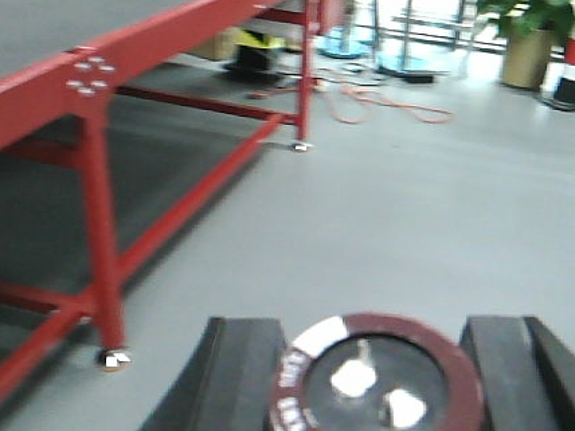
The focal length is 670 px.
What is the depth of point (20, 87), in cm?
110.6
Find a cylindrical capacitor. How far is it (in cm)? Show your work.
Location: (376, 411)
Endpoints: (269, 420), (481, 420)
Size in the image = 481 - 269 = 212 px
Real size ≈ 2.9 cm
Depth = focal length * real size / size in the image = 670 * 2.9 / 212 = 9.2 cm
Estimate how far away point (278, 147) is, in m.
2.73
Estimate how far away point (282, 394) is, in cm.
9.4
